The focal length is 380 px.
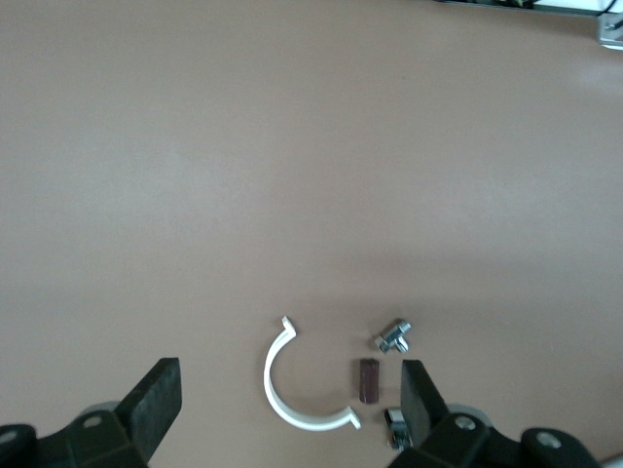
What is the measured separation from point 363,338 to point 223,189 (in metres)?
0.308

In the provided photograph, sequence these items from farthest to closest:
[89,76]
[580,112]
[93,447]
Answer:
[580,112], [89,76], [93,447]

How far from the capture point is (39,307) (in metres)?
0.543

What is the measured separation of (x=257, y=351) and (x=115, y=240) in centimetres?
26.4

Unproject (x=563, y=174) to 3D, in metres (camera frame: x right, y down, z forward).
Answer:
(0.389, -0.100, 0.586)

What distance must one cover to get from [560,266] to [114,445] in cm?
66.5

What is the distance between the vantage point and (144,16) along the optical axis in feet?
1.759

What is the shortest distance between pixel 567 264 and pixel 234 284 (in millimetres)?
523

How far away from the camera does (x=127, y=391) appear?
558mm

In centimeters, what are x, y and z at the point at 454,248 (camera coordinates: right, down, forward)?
(21.5, 1.5, 57.9)

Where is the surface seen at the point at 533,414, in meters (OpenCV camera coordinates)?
(0.355, 0.285, 0.604)

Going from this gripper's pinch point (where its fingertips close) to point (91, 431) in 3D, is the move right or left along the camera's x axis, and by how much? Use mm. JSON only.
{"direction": "left", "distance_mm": 50}

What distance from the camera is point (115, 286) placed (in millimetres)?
549

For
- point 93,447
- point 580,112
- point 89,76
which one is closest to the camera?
point 93,447

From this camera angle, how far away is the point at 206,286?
21.96 inches

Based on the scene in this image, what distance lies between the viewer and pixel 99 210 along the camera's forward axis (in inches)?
21.34

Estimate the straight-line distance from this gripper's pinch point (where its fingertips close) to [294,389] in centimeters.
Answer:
44.3

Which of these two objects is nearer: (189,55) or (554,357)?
(189,55)

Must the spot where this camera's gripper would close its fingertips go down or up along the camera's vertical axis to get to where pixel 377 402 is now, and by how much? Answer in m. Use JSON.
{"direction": "down", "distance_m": 0.184}

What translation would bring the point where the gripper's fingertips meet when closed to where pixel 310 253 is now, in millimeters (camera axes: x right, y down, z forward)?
(4, -40, 401)

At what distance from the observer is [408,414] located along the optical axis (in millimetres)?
138

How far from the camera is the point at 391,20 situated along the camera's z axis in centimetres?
55.8

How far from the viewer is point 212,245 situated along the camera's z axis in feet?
1.822

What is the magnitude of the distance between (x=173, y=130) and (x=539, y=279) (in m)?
0.604

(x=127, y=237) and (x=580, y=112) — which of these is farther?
(x=580, y=112)

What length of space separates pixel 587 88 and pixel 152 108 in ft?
2.169

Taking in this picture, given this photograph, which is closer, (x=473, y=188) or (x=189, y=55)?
(x=189, y=55)
